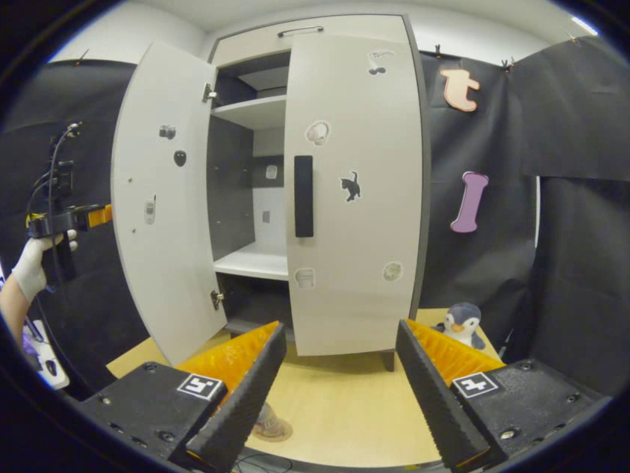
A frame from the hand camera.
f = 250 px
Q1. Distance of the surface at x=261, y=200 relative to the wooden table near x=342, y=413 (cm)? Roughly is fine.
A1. around 74cm

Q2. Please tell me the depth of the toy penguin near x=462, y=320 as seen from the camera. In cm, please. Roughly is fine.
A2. around 50cm

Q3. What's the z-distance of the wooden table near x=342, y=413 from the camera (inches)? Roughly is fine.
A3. around 17in

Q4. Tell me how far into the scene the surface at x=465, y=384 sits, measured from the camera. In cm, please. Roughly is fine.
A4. around 6cm

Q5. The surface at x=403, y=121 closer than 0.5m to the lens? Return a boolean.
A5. true

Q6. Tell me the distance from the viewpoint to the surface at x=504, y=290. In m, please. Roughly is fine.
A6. around 0.89m

